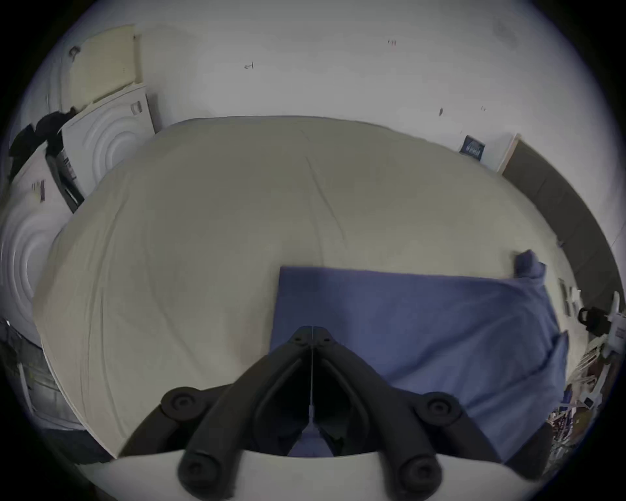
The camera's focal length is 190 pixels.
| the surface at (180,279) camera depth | 18.5cm |
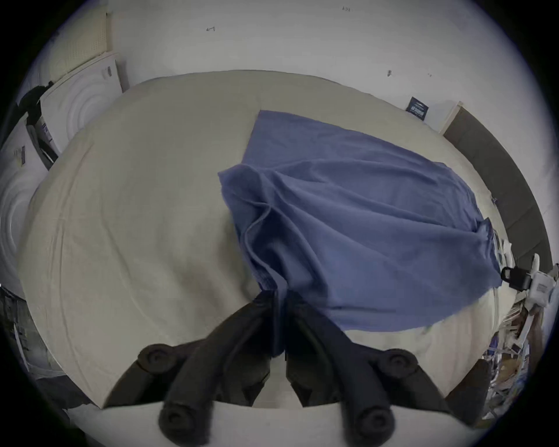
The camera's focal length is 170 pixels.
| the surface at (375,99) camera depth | 57.9cm |
